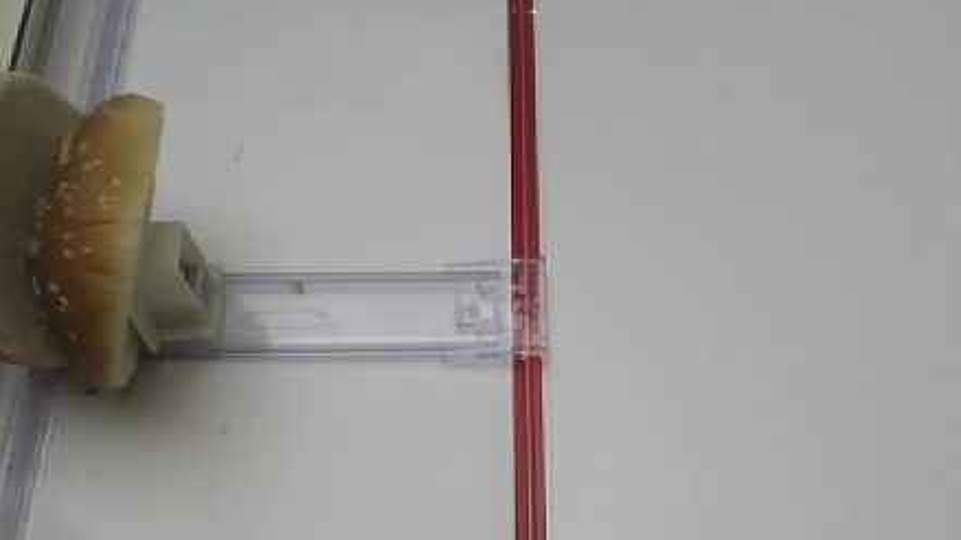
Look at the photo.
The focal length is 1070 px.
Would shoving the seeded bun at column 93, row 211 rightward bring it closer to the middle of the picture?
Yes.

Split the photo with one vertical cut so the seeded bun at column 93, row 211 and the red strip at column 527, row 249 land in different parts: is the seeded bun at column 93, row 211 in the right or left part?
Left.

